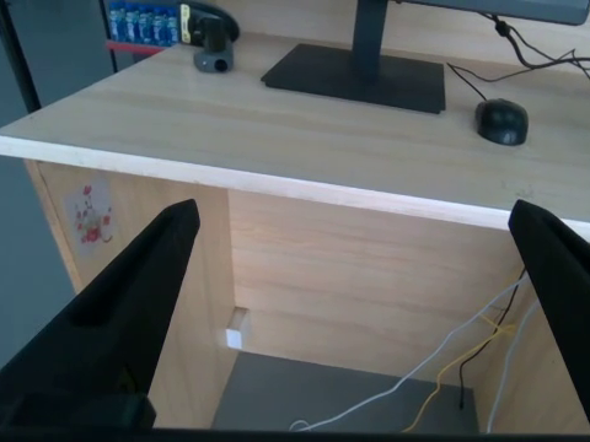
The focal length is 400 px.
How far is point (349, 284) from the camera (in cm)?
99.8
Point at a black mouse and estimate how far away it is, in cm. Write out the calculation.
Pixel: (502, 116)
Edge pixels: (476, 122), (527, 122)
Size in pixels = 527 − 476 = 51 px
Physical size ≈ 5.2 cm
Distance from the camera = focal length × physical size ÷ size in pixels = 400 × 5.2 ÷ 51 = 40.8 cm
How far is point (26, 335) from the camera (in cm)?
129.4
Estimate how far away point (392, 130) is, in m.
0.418
